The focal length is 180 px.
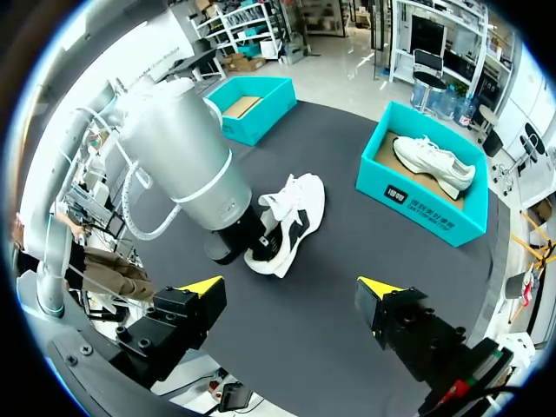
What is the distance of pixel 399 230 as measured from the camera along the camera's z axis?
427 millimetres

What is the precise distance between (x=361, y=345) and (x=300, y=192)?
1.386 feet

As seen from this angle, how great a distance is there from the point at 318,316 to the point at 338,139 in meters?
0.547

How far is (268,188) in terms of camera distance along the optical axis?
0.556 metres

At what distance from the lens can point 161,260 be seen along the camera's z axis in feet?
1.789

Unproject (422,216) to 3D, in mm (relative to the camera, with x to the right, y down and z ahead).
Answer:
(337, 8, 383)

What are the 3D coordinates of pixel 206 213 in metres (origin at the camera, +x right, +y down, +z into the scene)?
(-0.105, -0.001, 0.207)

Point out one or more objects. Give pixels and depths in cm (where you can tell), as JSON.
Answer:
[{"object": "teal shoebox", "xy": [417, 208], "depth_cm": 37.7}, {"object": "white shoe", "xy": [294, 217]}, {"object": "cardboard floor", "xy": [239, 106], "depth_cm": 78.7}, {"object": "dark table", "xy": [347, 347], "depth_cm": 34.3}]

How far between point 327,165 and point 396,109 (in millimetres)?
313

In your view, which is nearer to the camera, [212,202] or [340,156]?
[212,202]

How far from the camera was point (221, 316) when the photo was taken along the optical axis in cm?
43.2

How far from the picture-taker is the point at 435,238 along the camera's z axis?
0.392 metres

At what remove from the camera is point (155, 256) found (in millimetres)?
556

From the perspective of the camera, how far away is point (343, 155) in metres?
0.549

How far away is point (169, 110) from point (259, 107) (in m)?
0.514

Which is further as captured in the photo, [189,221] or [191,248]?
[189,221]

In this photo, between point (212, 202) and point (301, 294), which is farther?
point (301, 294)

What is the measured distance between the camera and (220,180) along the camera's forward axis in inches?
7.51
